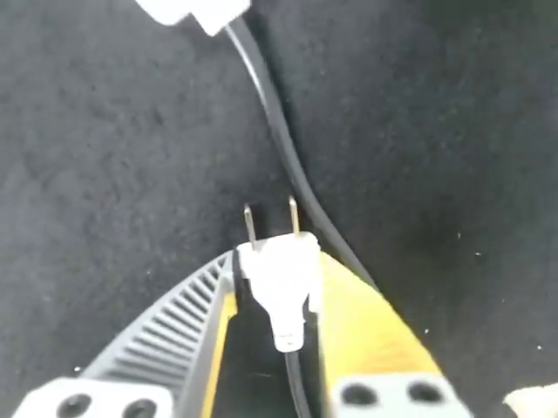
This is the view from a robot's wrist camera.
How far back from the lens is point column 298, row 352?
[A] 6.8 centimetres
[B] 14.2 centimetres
B
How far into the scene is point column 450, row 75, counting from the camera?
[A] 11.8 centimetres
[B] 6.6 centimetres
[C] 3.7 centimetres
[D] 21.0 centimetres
A
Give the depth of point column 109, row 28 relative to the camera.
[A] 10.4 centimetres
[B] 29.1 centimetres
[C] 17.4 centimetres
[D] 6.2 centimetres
A
